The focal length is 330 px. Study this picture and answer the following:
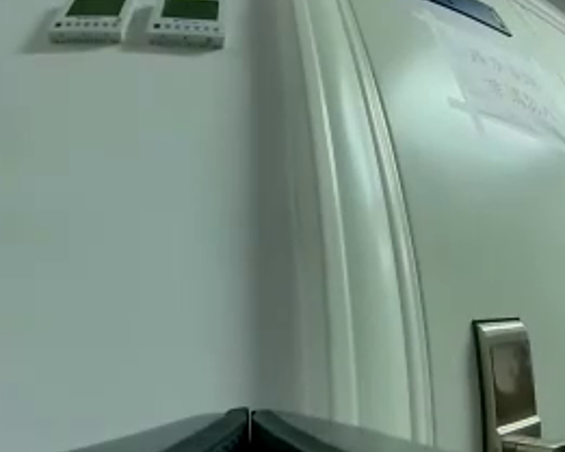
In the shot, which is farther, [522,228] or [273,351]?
[522,228]

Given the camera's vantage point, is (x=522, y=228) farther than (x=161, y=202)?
Yes

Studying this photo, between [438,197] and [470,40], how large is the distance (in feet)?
1.389

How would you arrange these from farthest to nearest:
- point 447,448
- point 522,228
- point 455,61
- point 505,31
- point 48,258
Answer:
point 505,31 → point 455,61 → point 522,228 → point 447,448 → point 48,258

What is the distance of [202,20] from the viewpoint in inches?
13.41

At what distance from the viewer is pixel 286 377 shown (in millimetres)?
226

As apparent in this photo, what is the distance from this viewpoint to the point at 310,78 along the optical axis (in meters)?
0.322

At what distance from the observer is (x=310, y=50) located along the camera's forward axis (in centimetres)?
33.9

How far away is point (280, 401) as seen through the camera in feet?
0.713

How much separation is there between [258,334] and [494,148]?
1.359 feet

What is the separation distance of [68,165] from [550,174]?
645 mm

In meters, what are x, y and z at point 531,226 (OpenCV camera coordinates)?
(0.330, -0.004, 0.384)

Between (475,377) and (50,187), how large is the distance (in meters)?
0.422

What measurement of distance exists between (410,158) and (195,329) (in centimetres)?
28.9

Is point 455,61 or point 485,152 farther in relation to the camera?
point 455,61

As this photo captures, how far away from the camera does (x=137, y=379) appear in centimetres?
19.8

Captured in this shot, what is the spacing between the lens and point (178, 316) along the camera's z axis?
8.81 inches

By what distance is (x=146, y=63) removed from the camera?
1.025 ft

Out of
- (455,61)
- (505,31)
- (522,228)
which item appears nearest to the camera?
(522,228)

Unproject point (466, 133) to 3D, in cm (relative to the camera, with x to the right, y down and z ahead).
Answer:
(24.9, -12.7, 41.3)

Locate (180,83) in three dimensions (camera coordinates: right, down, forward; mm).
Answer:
(-101, -148, 312)

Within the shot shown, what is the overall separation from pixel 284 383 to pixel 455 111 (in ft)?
1.370

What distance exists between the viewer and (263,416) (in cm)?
9.4
